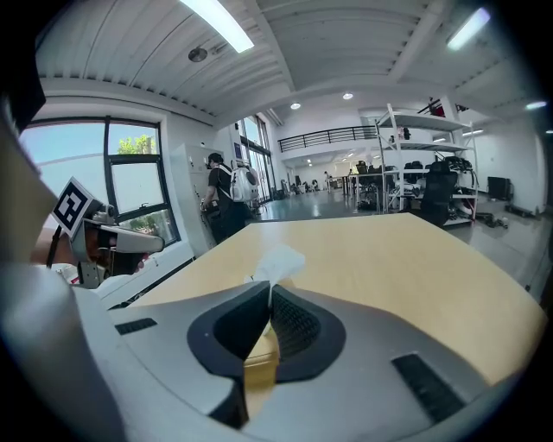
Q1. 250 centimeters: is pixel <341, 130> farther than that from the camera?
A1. Yes.

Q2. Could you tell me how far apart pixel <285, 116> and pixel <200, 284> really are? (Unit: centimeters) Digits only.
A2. 615

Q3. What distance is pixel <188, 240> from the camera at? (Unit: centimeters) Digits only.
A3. 191

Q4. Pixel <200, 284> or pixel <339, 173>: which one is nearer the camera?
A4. pixel <200, 284>

